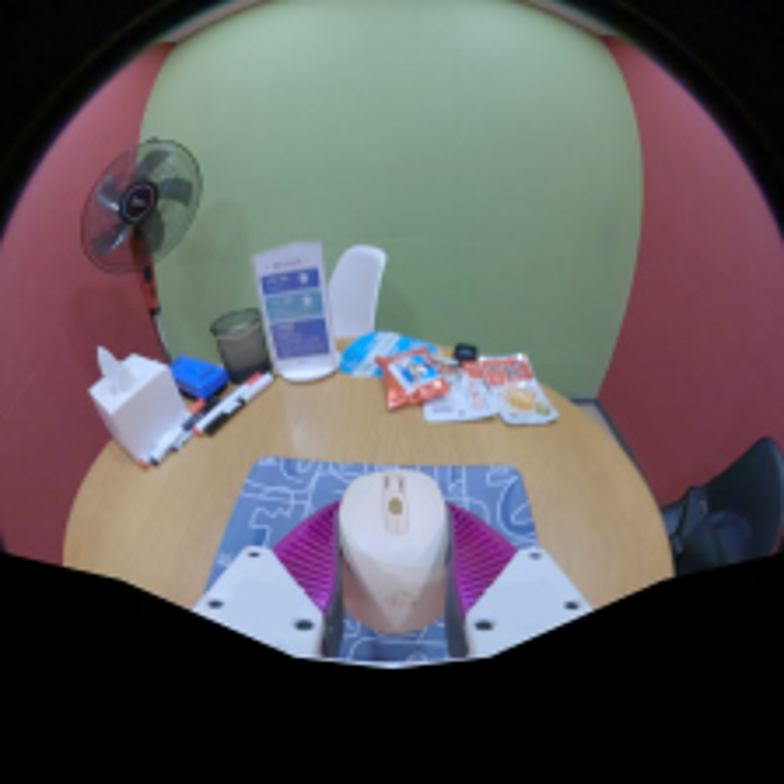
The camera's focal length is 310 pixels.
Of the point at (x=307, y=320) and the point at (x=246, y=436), the point at (x=246, y=436) is lower.
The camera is 10.5 inches above the work surface.
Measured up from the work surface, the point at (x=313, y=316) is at 3.7 inches.
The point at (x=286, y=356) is 1.4 inches above the work surface.
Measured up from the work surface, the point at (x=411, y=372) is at 1.0 inches.
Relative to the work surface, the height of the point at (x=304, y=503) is 0.0 inches.
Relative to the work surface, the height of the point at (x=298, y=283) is 5.8 inches.
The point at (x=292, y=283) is 5.8 inches above the work surface.
